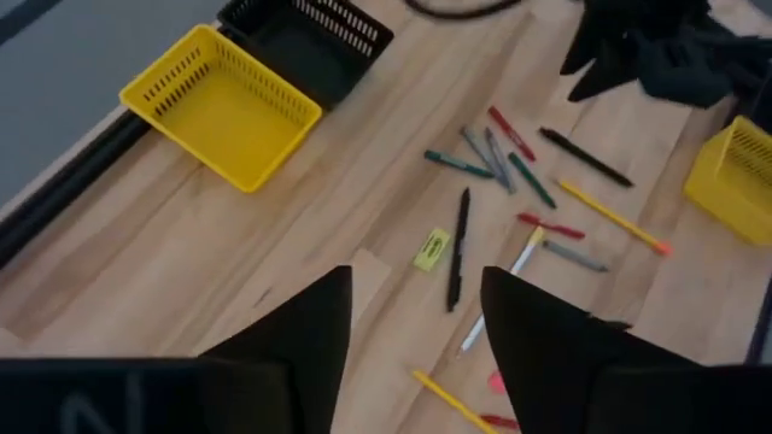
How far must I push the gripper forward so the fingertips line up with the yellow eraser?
Around 300 millimeters to go.
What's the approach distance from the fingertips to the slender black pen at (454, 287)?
277 millimeters forward.
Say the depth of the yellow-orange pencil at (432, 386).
About 391 millimeters.
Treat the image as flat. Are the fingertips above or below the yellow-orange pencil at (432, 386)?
The fingertips appear above the yellow-orange pencil at (432, 386) in the image.
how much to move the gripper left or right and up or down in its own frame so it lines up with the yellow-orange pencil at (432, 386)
You'd move 33 millimeters right and 234 millimeters down.
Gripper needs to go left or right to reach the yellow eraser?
Right, I think.
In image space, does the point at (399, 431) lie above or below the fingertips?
The point at (399, 431) appears below the fingertips in the picture.
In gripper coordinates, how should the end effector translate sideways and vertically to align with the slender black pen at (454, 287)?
You'd move 60 millimeters right and 157 millimeters down.
